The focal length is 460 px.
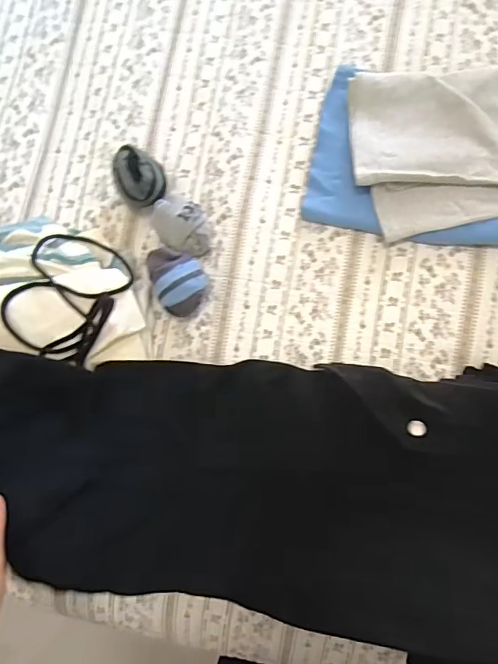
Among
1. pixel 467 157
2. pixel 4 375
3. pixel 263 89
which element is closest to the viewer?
pixel 4 375

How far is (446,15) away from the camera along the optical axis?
62.2 cm

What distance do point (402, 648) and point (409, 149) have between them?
57.5 centimetres

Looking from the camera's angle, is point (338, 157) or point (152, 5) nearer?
point (338, 157)

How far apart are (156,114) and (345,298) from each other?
1.188 feet

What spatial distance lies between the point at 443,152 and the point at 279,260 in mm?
235

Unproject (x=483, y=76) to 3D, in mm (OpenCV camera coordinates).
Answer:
(294, -318, 590)

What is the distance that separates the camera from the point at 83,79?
67.1cm

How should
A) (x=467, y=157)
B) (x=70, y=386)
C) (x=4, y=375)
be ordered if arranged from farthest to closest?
(x=467, y=157), (x=70, y=386), (x=4, y=375)

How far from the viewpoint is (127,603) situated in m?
0.552

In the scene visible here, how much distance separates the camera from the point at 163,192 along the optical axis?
60.8 cm

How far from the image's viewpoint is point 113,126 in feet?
2.129

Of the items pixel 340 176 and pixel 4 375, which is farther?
pixel 340 176

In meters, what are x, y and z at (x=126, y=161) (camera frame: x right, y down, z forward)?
(-0.144, -0.199, 0.558)

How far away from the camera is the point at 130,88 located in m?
0.657

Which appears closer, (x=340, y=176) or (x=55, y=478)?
(x=55, y=478)

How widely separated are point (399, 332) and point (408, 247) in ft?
0.353

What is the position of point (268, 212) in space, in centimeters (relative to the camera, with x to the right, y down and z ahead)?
(2.5, -15.2, 60.0)

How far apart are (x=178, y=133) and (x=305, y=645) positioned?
2.206 feet

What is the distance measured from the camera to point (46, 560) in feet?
1.479

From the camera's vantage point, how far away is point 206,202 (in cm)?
61.4

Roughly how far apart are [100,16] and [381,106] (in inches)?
16.74

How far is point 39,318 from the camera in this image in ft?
1.722
